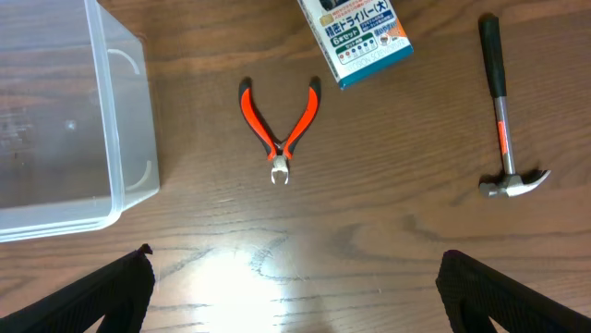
Query: Seen from the camera, in which direction would pushing the pliers near [280, 149] sideways never bring it nearer to the hammer near [512, 186]: right or left? Return JSON.
Result: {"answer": "left"}
Query: Picture this frame reflected across its horizontal center line. On which side of the hammer near [512, 186], left or right, does the pliers near [280, 149] land? Return JSON.
Result: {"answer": "left"}
